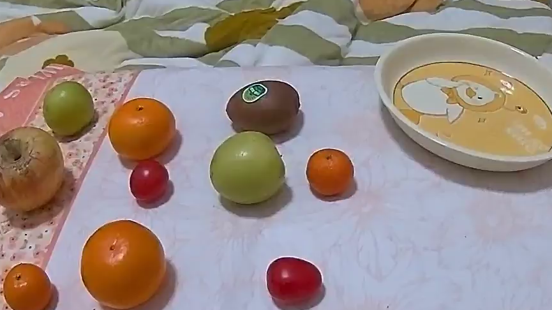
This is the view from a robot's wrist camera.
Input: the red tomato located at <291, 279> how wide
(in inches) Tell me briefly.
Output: About 1.4 inches.
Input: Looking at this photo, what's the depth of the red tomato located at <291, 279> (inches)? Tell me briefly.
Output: Close to 11.6 inches.
